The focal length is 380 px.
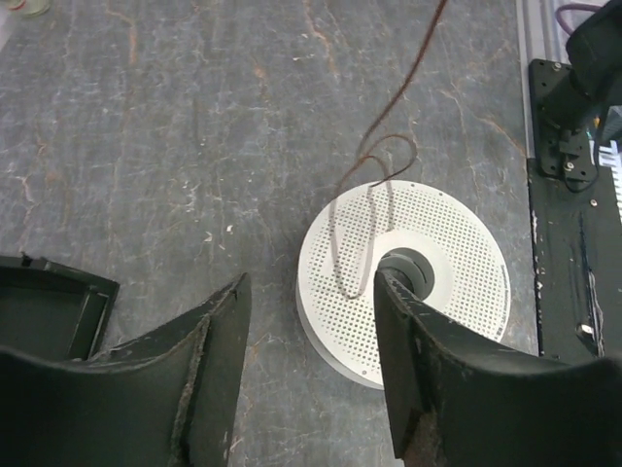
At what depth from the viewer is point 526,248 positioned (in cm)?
44.6

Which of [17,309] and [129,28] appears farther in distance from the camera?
[129,28]

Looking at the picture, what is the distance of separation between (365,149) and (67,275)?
348 mm

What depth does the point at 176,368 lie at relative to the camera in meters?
0.071

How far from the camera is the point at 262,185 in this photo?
449 millimetres

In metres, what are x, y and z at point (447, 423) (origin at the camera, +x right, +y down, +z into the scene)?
(0.021, 0.030, 0.061)

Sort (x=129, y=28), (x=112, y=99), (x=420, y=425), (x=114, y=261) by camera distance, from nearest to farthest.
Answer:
(x=420, y=425) → (x=114, y=261) → (x=112, y=99) → (x=129, y=28)

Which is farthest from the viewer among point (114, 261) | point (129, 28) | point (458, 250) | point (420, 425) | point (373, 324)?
point (129, 28)

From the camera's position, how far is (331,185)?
0.456 metres

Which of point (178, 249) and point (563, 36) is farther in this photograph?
point (563, 36)

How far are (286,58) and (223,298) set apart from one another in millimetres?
489

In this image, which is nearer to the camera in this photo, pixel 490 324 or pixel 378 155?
pixel 490 324

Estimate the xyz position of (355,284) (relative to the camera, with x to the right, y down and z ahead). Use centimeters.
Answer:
(3.4, 4.5, 34.4)

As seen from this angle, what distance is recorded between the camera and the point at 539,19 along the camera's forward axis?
0.603 metres

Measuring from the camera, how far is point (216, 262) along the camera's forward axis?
0.409m

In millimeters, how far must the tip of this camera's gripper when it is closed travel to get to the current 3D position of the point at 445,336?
71

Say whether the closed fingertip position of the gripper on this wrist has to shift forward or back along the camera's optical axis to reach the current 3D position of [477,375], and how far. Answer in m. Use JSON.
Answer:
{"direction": "back", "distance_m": 0.092}

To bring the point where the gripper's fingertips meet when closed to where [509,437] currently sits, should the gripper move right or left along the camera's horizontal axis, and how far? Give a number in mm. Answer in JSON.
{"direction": "right", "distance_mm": 27}

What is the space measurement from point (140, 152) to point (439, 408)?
1.533 feet

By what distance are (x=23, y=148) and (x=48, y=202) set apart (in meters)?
0.083

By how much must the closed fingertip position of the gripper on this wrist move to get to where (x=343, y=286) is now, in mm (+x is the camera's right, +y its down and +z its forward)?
(26, 27, 193)

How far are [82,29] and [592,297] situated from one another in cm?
72.9

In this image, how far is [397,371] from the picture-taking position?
3.97 inches

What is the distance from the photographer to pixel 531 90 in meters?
0.537

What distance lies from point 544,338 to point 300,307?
0.269 meters

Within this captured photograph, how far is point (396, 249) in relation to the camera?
14.38 inches

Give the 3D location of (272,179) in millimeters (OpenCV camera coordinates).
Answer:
(-53, -65, 453)
